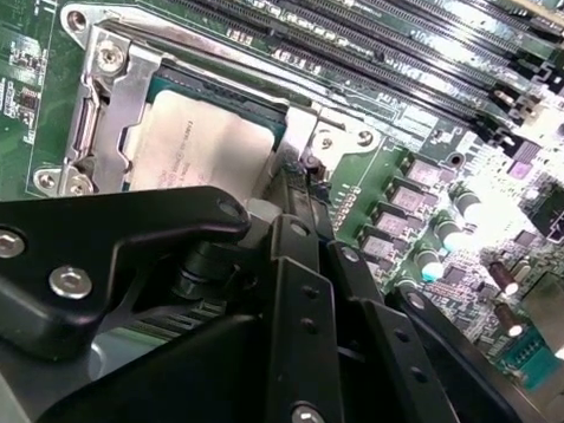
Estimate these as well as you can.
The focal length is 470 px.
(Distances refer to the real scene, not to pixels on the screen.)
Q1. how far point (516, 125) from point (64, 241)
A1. Close to 4.9 inches.

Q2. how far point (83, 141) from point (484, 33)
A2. Close to 4.9 inches.

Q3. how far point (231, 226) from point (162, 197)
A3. Close to 0.7 inches.

